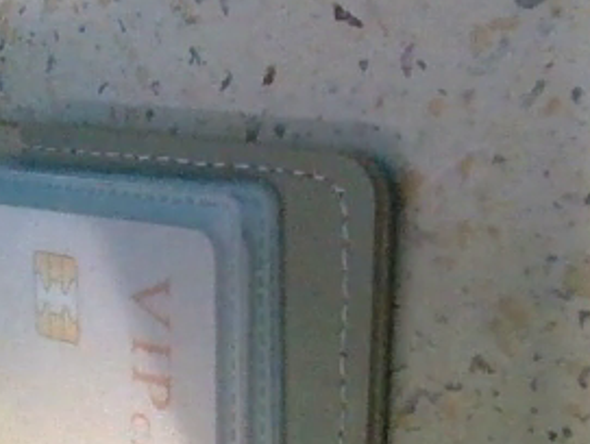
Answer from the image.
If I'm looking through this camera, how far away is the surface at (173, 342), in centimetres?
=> 10.0
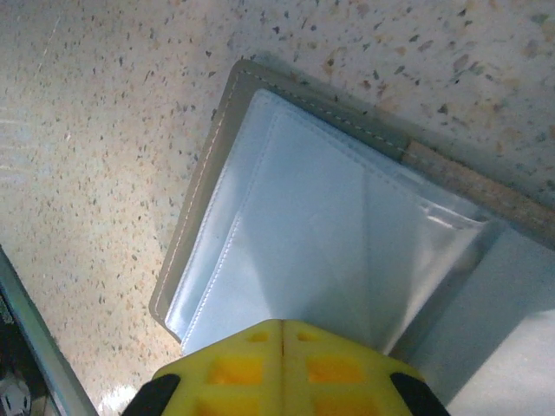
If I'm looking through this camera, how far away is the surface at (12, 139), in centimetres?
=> 27.0
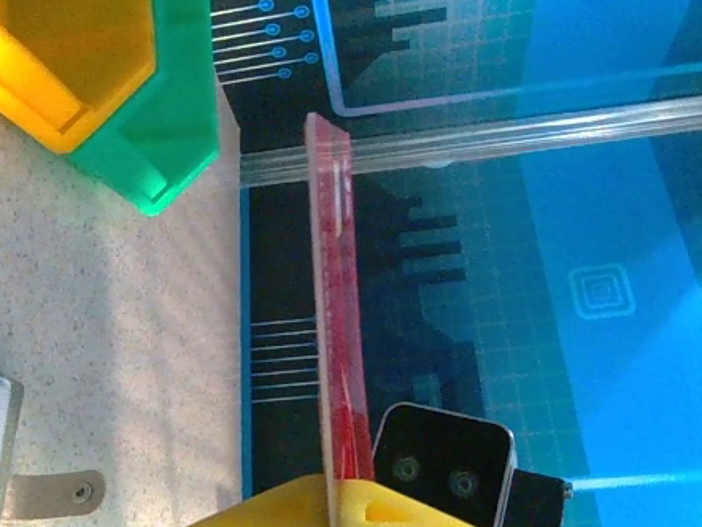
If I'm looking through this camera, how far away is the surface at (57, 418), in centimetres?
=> 32.9
